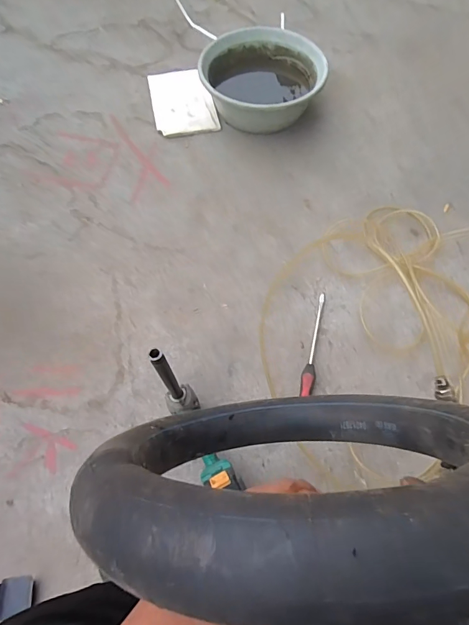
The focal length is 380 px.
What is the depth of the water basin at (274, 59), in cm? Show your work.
Endpoints: (198, 72), (328, 72)
Physical span ≈ 40.5 cm
Apparent span = 328 - 198 = 130 px
Distance = focal length · physical span / apparent span = 380 · 40.5 / 130 = 118.4 cm
